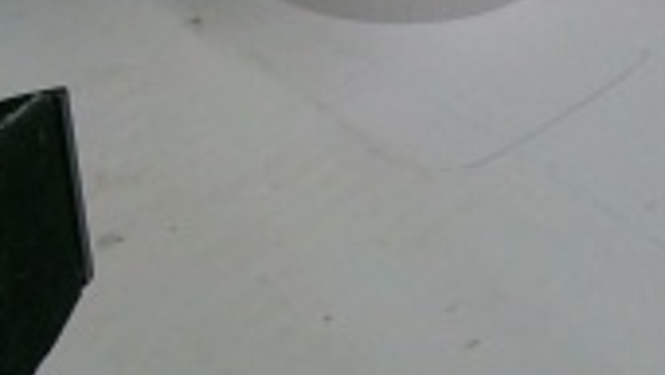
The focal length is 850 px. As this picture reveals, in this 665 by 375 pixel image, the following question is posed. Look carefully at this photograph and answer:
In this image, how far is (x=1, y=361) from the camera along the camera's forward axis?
79 mm

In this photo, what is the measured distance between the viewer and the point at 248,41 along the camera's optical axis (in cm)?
39.2

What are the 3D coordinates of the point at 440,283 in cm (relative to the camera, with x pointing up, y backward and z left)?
(-3.0, -27.5, -3.5)

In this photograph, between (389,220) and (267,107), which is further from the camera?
(267,107)

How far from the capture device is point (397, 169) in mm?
317

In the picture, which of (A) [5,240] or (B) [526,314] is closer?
(A) [5,240]

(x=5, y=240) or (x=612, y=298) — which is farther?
(x=612, y=298)

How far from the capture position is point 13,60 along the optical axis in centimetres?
39.2

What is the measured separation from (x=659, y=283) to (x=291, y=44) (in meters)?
0.196

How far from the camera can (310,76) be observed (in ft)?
1.202

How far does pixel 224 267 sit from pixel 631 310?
0.425ft

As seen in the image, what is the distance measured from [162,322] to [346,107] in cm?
12.2

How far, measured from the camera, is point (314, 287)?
27.7cm

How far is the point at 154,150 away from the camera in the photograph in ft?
1.098

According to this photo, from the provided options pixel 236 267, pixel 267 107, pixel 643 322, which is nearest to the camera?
pixel 643 322

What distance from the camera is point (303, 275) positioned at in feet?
0.922

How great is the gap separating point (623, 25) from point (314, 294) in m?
0.207

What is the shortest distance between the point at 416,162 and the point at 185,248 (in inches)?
3.53

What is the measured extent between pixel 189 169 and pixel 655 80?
0.639 feet

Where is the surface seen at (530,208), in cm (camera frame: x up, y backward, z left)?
(-0.7, -29.7, -7.0)

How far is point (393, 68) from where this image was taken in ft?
1.207

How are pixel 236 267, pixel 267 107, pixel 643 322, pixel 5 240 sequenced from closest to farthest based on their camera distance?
pixel 5 240, pixel 643 322, pixel 236 267, pixel 267 107

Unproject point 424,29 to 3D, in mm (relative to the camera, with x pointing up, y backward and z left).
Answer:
(74, -391, -43)
